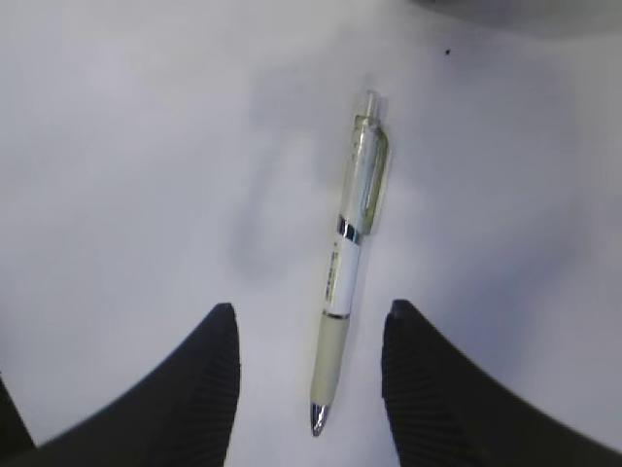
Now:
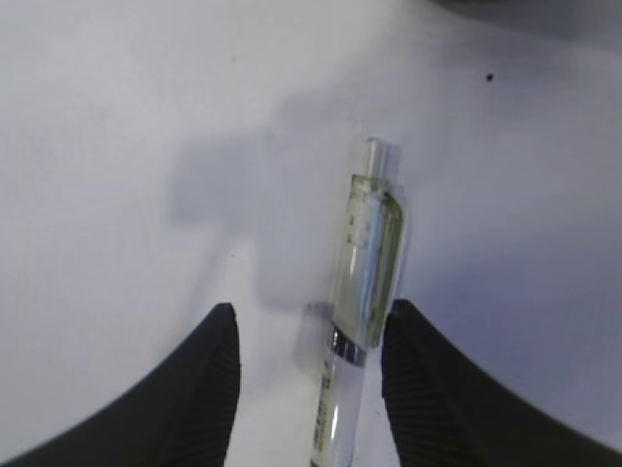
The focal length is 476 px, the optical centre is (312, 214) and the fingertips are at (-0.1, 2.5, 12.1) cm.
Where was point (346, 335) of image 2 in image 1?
[349, 222]
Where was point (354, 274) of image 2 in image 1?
[356, 181]
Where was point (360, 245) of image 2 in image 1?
[360, 161]
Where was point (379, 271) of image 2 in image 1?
[372, 181]
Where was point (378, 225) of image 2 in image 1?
[372, 149]
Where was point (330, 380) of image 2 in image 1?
[338, 253]
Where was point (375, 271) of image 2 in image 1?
[369, 180]
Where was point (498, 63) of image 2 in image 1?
[453, 43]
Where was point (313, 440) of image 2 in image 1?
[325, 295]
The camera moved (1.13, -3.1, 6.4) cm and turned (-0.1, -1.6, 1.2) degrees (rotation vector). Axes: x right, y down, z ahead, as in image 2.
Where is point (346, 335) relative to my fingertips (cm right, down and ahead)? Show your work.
In image 1: (349, 222)
Lens distortion: small
Corrected for the turn = (349, 222) rotated by (0.1, 1.6, -1.2) degrees = (363, 220)
Disparity in y = 220 − 335 = -115 px
Pixels from centre = 220 − 214 = 6 px
Depth = (focal length × move down − pixels from centre × move ahead) ÷ disparity = (476 × (-3.1) − 6 × 6.4) ÷ (-115) = (-1475.6 − 38.4) ÷ (-115) = -1514 ÷ (-115) = 13.2 cm
Right of the camera = (x − centre x) × depth ÷ focal length = (346 − 312) × 13.2 ÷ 476 = 0.9 cm
Down from the camera = (y − centre y) × depth ÷ focal length = (335 − 214) × 13.2 ÷ 476 = 3.4 cm
From the fingertips = (right, down, depth) − fingertips = (0.9, 3.4, 13.2) − (-0.1, 2.5, 12.1) = (1.0, 0.9, 1.1) cm
Would the fingertips close on that exact spot? maybe
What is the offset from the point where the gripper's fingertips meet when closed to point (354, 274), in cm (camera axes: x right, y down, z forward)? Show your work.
In image 1: (356, 181)
Lens distortion: small
Corrected for the turn = (356, 181) rotated by (0.1, 1.6, -1.2) degrees = (369, 179)
Disparity in y = 179 − 274 = -95 px
Pixels from centre = 179 − 214 = -35 px
Depth = (focal length × move down − pixels from centre × move ahead) ÷ disparity = (476 × (-3.1) − (-35) × 6.4) ÷ (-95) = (-1475.6 − (-224)) ÷ (-95) = -1251.6 ÷ (-95) = 13.2 cm
Right of the camera = (x − centre x) × depth ÷ focal length = (354 − 312) × 13.2 ÷ 476 = 1.2 cm
Down from the camera = (y − centre y) × depth ÷ focal length = (274 − 214) × 13.2 ÷ 476 = 1.7 cm
From the fingertips = (right, down, depth) − fingertips = (1.2, 1.7, 13.2) − (-0.1, 2.5, 12.1) = (1.3, -0.8, 1.1) cm
Would the fingertips close on that exact spot? maybe
